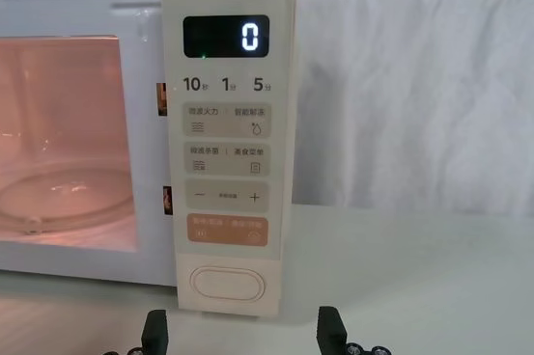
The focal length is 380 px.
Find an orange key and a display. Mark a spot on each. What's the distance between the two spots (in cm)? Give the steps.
Orange key: at (226, 230), depth ≈ 27.5 cm
Display: at (226, 37), depth ≈ 23.0 cm
Gap in the image plane ≈ 12.1 cm
Depth gap = 27.5 - 23.0 = 4.5 cm
Distance = √(gap in the image plane² + depth gap²) = √(12.1² + 4.5²) = 12.9 cm
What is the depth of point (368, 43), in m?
0.541
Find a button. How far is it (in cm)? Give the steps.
Location: (226, 286)
Edge pixels: (190, 279), (265, 287)
Apparent size = √((265 - 190)² + (287 - 279)²) = 75 px
Actual size ≈ 5.8 cm
Distance from the camera = focal length × actual size / apparent size = 380 × 5.8 / 75 = 29.4 cm
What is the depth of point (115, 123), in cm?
57.1
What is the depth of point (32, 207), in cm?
40.8
